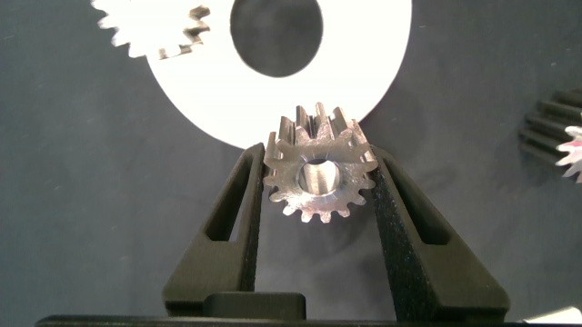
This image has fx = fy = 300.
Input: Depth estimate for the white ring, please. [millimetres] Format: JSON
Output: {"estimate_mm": 159}
